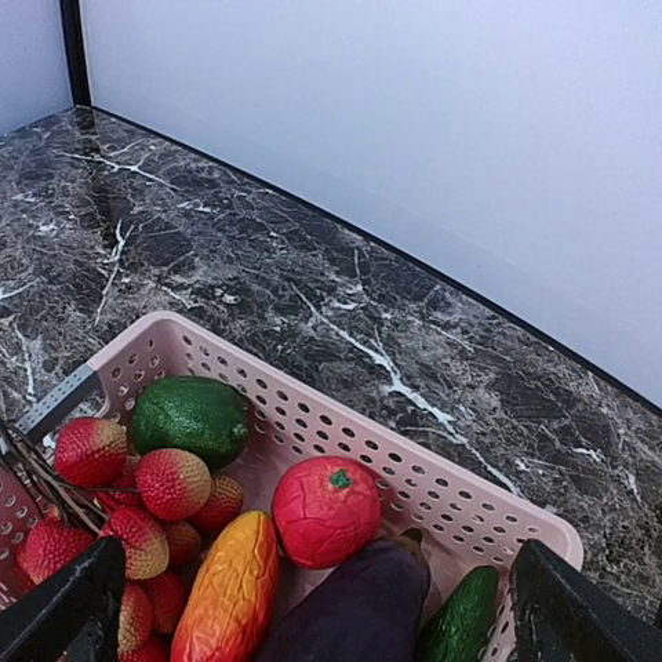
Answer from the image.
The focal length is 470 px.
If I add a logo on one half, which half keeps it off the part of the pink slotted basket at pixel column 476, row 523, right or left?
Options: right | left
left
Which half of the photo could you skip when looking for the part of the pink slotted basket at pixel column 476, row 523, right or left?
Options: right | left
left
